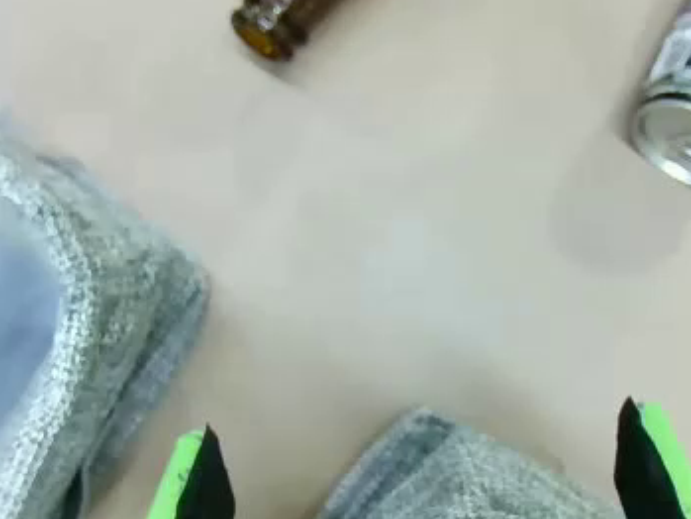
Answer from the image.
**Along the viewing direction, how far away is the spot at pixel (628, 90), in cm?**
26.6 centimetres

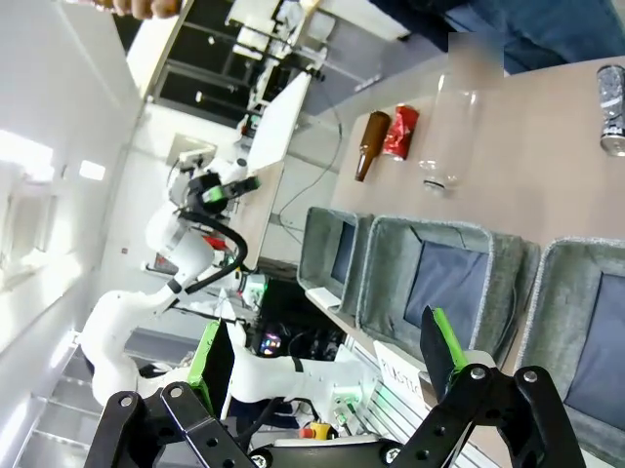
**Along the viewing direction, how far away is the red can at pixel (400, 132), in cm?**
77.4 centimetres

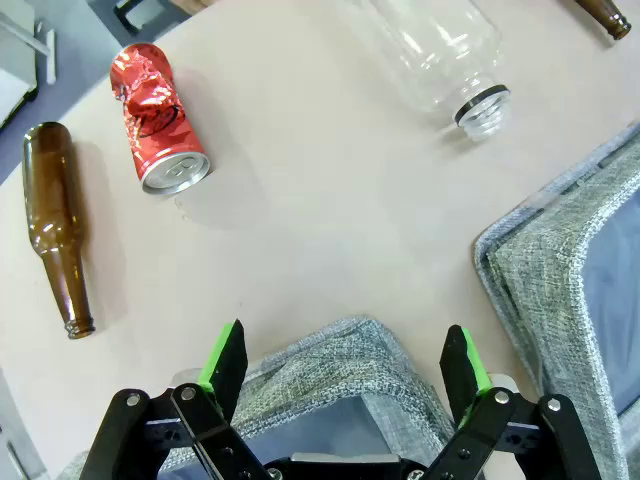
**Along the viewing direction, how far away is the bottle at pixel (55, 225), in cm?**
24.2 centimetres

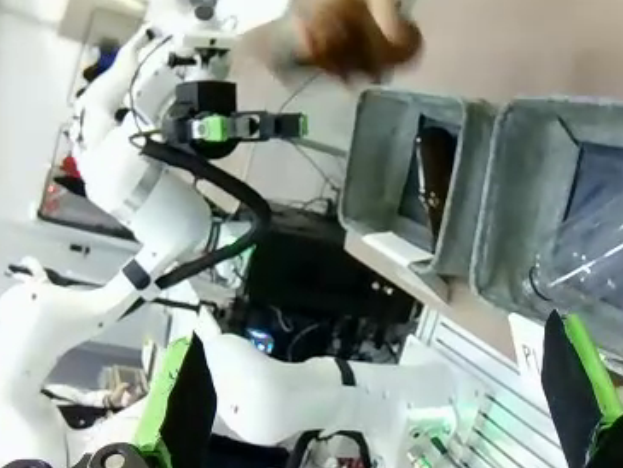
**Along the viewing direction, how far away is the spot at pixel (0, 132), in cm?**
503.0 centimetres

